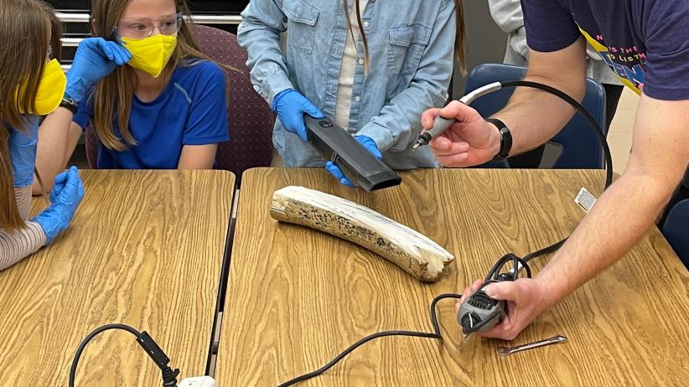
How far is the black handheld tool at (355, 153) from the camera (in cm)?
153.4
